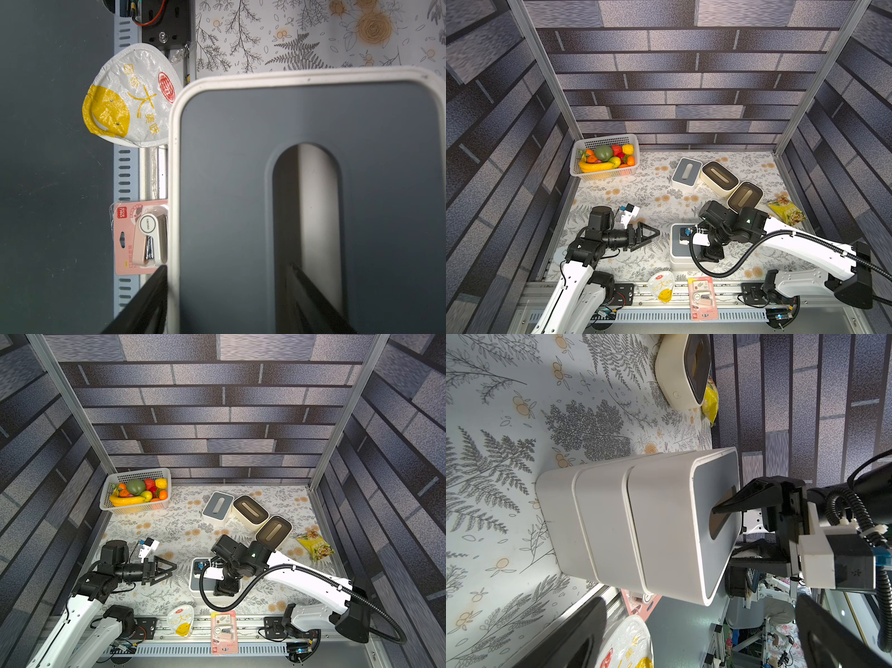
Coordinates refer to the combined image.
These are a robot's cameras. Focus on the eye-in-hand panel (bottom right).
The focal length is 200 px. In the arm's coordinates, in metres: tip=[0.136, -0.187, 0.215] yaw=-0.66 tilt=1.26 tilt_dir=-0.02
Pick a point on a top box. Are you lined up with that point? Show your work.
Top box: pixel (668, 517)
Going straight down, the gripper lands at: (486, 569)
Error right in the image ≈ 0.037 m
Error up in the image ≈ 0.042 m
Image right, in the arm's axes = (cos(yaw), sin(yaw)) = (cos(-0.66), sin(-0.66)) = (0.790, -0.613)
Image up, in the arm's axes = (-sin(yaw), cos(yaw)) = (0.613, 0.790)
Move = error right × image right + error up × image up = 0.037 × (0.790, -0.613) + 0.042 × (0.613, 0.790) = (0.055, 0.010) m
Target = tip + move = (0.136, -0.187) + (0.055, 0.010) = (0.191, -0.177) m
Length of the move = √(0.055² + 0.010²) = 0.056 m
Lined up (within 0.02 m)? 0.056 ≥ 0.02, so no
